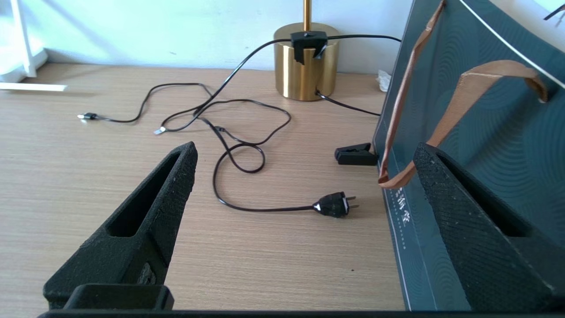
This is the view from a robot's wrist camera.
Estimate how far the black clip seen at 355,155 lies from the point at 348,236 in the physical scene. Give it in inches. It comes to 5.1 in.
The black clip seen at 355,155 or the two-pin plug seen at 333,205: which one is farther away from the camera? The black clip is the more distant one.
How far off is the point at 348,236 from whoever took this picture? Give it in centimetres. I'd estimate 35.5 cm.
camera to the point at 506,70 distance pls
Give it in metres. Roughly 0.129 m from the viewpoint.
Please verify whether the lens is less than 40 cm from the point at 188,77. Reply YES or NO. NO
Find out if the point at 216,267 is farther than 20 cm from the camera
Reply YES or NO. YES
